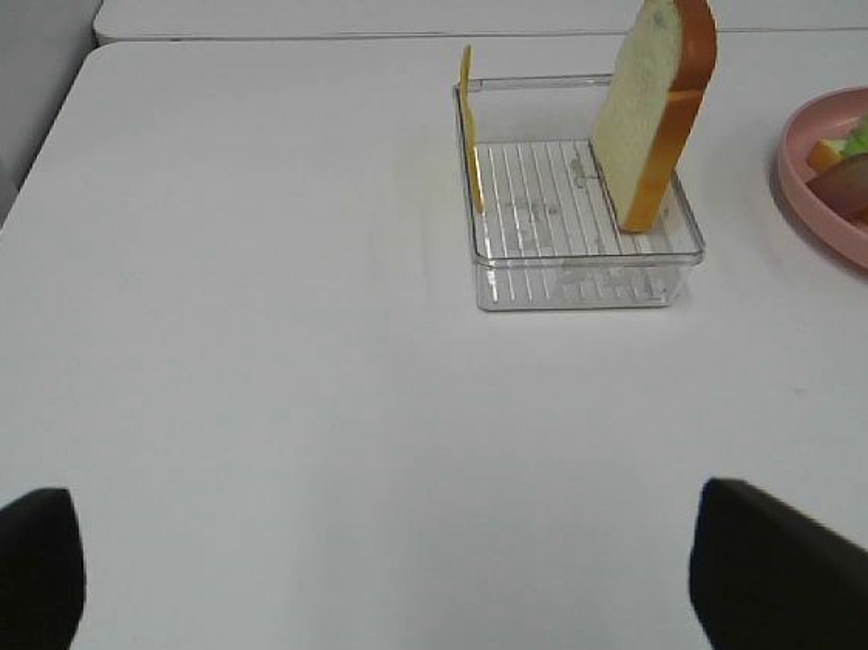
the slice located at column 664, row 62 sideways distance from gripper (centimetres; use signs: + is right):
+16.8
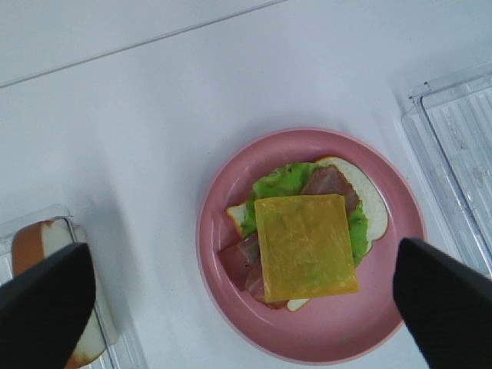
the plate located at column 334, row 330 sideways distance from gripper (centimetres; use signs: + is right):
+8.5
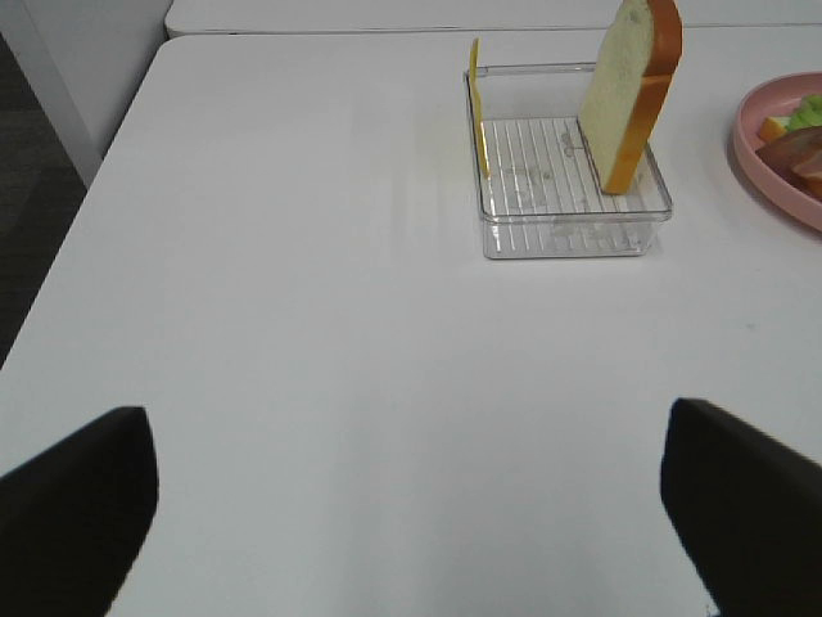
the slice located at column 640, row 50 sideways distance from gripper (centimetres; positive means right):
+16.8
